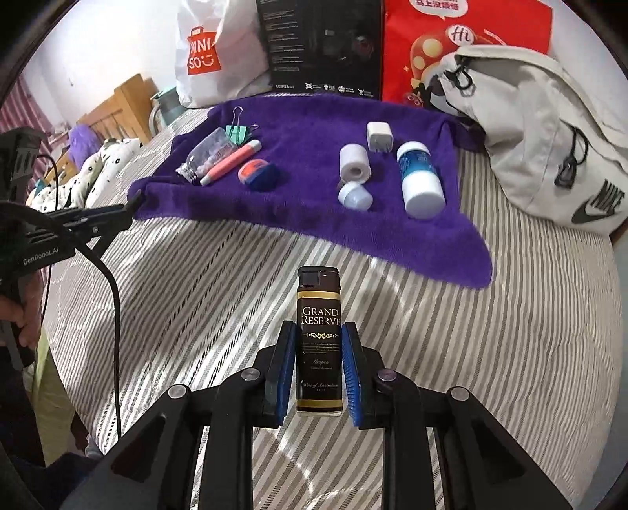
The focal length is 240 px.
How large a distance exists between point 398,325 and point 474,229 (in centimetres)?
9.3

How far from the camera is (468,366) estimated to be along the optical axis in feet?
0.463

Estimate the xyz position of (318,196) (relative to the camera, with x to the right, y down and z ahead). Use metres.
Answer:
(-0.001, -0.067, 0.223)

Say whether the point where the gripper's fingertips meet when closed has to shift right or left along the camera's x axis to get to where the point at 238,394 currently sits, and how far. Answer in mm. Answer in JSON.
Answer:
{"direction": "left", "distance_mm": 27}

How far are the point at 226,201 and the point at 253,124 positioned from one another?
0.193 metres

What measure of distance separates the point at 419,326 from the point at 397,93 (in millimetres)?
327

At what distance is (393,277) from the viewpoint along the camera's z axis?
0.594 ft

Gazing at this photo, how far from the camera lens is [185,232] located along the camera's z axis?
0.227 metres

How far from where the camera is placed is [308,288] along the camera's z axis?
0.127 metres

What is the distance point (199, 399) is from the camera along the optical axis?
0.067 metres

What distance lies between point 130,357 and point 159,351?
1.70 inches

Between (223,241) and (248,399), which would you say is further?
(223,241)

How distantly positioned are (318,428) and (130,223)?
0.227m

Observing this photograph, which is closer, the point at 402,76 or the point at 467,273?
the point at 467,273

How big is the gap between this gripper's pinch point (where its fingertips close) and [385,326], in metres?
0.058

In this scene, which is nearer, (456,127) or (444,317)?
(444,317)

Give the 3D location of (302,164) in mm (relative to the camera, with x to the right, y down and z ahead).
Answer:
(-18, -112, 248)

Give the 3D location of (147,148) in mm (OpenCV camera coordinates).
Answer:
(-355, -245, 362)

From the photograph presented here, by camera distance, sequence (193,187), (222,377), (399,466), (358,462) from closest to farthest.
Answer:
(399,466) < (358,462) < (222,377) < (193,187)

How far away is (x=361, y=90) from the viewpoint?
0.315 m

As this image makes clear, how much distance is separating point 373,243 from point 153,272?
0.215 meters

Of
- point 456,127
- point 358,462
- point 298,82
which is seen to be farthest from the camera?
point 298,82

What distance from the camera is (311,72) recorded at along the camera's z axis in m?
0.316

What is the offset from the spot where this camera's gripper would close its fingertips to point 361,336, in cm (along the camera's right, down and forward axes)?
(2.9, 1.2, 3.4)

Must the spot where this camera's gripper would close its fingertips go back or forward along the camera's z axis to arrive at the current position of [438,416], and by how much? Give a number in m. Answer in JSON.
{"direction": "back", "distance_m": 0.067}

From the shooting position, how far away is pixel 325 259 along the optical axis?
19.5 centimetres

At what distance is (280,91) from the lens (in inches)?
14.72
